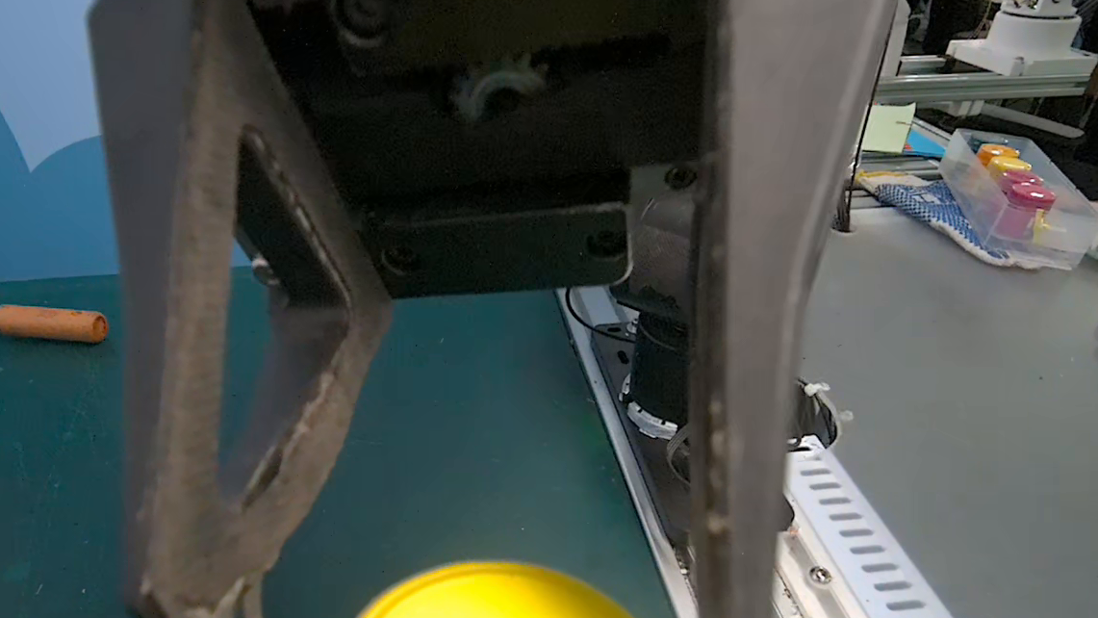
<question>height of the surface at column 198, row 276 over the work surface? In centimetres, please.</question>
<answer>22.9 cm</answer>
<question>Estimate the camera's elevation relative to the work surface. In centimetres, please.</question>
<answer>26.7 cm</answer>
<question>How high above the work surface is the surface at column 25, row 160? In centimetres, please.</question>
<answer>8.6 cm</answer>
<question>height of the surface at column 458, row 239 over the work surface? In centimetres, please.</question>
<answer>21.7 cm</answer>
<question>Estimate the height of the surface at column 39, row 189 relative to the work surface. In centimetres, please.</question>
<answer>6.4 cm</answer>
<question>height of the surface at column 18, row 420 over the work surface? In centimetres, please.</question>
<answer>0.0 cm</answer>
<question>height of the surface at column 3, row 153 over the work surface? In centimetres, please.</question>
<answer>9.2 cm</answer>
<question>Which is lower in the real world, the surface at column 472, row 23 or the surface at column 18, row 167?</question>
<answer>the surface at column 18, row 167</answer>
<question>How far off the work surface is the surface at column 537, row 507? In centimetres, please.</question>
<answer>0.0 cm</answer>
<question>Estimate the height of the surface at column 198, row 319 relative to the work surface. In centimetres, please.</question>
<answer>22.5 cm</answer>
